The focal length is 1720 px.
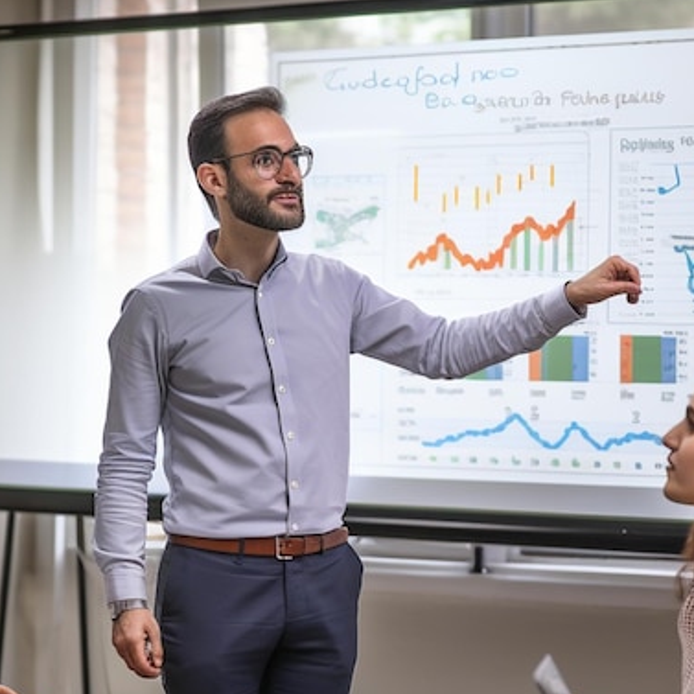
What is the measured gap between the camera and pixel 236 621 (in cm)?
317

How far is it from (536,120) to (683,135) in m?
0.34

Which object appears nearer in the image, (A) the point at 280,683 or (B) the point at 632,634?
(A) the point at 280,683

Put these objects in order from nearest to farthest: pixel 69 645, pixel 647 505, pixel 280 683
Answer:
pixel 280 683
pixel 647 505
pixel 69 645

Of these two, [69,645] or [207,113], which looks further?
[69,645]

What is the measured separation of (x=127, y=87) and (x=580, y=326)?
4.55 ft

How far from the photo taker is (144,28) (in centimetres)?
436

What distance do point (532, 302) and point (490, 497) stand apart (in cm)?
82

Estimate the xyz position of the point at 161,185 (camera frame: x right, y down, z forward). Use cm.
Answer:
(-48, -42, 448)

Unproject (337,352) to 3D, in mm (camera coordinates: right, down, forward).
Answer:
(-18, 11, 3422)

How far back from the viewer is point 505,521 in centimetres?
400

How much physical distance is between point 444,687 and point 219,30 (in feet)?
5.78

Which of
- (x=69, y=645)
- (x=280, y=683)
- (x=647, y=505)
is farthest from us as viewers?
(x=69, y=645)

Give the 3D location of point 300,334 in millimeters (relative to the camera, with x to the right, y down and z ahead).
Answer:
(-90, -25, 3362)

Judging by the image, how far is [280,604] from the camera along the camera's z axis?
3204mm

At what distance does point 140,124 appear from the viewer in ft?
14.9

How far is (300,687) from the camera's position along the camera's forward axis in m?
3.24

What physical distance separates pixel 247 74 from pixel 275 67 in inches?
4.7

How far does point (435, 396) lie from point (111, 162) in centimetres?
111

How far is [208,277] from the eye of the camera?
337cm

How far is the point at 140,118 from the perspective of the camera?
4.53 meters

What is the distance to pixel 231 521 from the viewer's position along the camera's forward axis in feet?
10.6

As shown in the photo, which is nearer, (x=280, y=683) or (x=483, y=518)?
(x=280, y=683)
